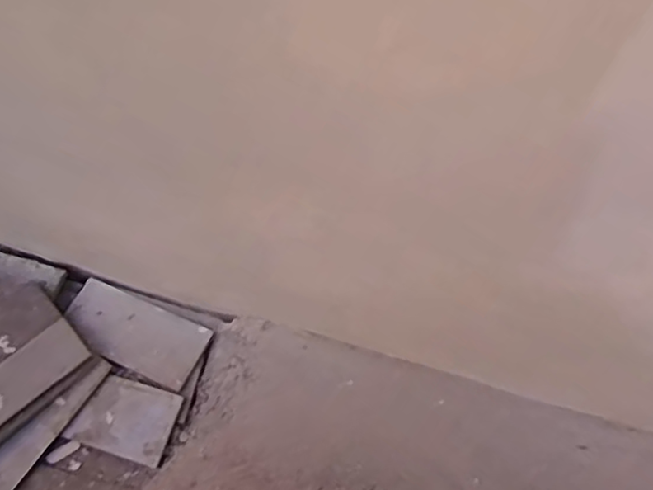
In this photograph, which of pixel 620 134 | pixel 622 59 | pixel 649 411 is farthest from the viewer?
pixel 649 411

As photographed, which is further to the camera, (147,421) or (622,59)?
(147,421)

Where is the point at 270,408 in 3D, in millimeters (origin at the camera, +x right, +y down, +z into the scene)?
(-68, 199, 787)

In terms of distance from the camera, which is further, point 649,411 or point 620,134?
point 649,411

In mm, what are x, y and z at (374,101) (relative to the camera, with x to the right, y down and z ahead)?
(33, -98, 439)

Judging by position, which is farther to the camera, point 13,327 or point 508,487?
point 13,327

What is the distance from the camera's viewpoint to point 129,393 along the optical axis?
2.677 feet

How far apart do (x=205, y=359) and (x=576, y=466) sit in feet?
1.52

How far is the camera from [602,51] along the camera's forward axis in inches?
14.55

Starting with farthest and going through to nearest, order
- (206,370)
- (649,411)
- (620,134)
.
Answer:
(206,370)
(649,411)
(620,134)

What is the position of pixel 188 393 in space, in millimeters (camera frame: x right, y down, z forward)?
(-172, 185, 811)

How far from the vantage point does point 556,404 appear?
75.7cm

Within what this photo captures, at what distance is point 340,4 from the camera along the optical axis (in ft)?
1.29

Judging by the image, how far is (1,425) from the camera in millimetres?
783

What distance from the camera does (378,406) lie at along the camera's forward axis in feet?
2.56

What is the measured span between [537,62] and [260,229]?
13.32 inches

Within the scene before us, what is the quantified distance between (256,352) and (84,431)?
0.23 metres

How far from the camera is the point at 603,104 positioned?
1.304 feet

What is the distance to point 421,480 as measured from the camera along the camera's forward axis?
739 mm

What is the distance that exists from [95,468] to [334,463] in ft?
0.96

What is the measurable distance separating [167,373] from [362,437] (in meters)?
0.26

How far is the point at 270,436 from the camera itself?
772 mm

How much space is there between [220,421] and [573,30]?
24.00 inches
